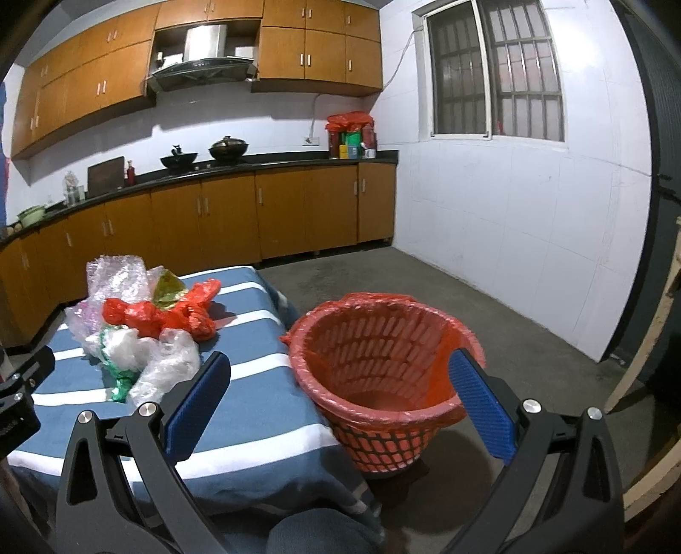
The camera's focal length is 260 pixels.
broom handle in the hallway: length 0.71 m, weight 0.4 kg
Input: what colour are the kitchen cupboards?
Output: the cupboards are an orangey brown.
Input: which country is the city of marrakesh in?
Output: morocco
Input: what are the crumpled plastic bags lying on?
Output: they're lying on a striped cloth.
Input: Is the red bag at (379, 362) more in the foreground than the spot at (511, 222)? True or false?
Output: true
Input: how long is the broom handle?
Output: the broom handle is 0.71 m long.
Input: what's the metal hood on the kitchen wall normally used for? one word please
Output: ventilation
